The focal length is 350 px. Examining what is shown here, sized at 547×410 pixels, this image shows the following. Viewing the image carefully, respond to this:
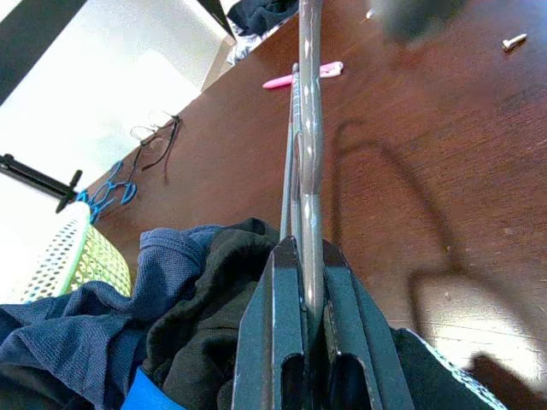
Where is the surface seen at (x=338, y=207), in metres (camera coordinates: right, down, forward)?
(0.047, 0.005, 0.251)

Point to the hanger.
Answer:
(309,128)

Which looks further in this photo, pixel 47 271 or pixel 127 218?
pixel 127 218

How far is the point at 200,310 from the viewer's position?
0.200 m

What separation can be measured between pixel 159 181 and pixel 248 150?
0.747 ft

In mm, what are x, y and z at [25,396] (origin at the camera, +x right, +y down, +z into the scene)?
(-132, 104, 184)

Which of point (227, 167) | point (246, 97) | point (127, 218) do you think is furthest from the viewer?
point (127, 218)

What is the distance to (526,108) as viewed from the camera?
194 mm

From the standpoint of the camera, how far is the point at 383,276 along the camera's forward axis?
202mm

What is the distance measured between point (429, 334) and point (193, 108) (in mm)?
571

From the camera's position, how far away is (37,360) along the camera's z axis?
182 mm

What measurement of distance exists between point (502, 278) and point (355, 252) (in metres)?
0.083

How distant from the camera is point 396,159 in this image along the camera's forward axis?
0.238 meters

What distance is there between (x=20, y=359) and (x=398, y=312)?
0.668ft

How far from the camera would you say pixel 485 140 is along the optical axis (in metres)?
0.201

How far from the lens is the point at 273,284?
8.0cm

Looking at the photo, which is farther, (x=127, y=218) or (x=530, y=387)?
(x=127, y=218)

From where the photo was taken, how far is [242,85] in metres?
0.517
